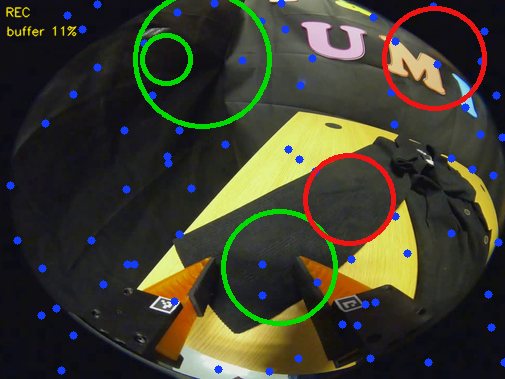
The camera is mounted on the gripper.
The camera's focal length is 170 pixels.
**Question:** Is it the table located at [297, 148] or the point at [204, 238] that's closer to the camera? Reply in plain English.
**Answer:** Closer: the point at [204, 238]

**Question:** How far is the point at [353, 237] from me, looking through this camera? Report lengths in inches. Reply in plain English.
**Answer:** 5.3 inches or so.

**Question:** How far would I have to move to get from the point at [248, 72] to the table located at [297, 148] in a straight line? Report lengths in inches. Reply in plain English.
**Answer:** It's about 25.3 inches.

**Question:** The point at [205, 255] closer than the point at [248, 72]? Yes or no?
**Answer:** Yes.

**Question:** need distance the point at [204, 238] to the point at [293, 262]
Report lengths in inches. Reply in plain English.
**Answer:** About 3.3 inches, straight-line.

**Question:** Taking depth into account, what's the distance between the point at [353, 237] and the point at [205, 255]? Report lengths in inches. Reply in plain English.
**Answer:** Estimated: 5.5 inches.

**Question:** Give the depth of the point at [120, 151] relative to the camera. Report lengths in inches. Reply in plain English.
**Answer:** 12.8 inches from the camera.

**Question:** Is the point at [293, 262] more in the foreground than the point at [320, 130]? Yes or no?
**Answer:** Yes.

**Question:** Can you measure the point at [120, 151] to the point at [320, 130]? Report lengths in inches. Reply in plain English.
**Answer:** Looks like 20.5 inches.

